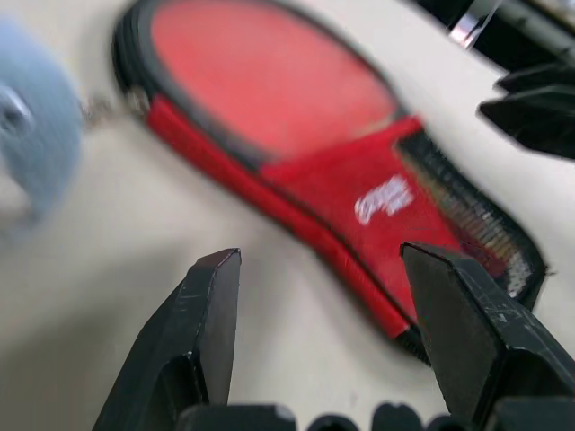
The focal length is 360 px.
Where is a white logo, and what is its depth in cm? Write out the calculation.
Location: (383, 198)
Endpoints: (374, 188), (391, 215)
Span in pixels = √((391 - 374)² + (215 - 188)²) = 32 px
True span ≈ 1.7 cm
Distance from the camera = focal length · true span / span in pixels = 360 · 1.7 / 32 = 19.1 cm
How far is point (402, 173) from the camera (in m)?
0.21
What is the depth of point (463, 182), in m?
0.24
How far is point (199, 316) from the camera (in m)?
0.07
